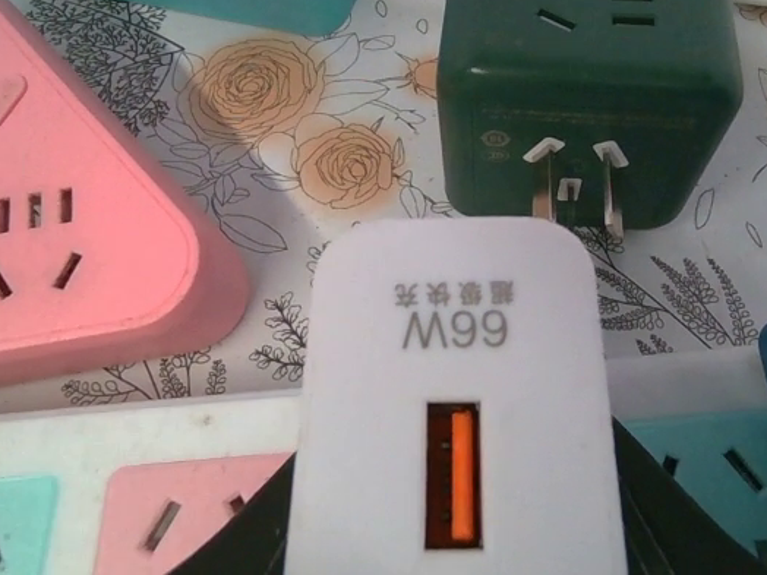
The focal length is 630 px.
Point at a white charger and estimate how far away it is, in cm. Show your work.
Position in the image: (455, 384)
Endpoints: (303, 395), (608, 395)
Size in the image = 608 - 303 = 305 px
Actual size: about 2.8 cm
Distance = focal length * actual size / size in the image = 630 * 2.8 / 305 = 5.8 cm
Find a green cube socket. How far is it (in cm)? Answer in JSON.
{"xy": [589, 34], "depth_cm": 11.4}
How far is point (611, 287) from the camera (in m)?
0.152
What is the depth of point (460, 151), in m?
0.132
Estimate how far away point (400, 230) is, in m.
0.064
